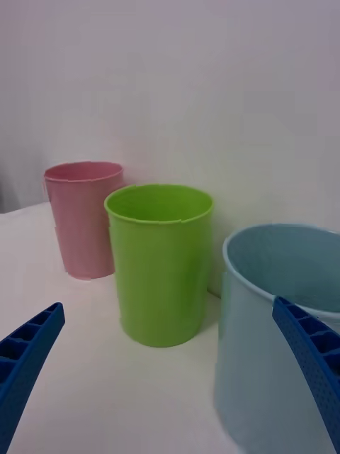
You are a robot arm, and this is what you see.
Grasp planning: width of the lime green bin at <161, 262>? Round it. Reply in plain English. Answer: About 14cm across.
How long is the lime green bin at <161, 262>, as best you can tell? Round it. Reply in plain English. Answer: 26cm end to end.
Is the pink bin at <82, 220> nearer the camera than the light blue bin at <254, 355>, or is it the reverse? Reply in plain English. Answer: I'd say the light blue bin.
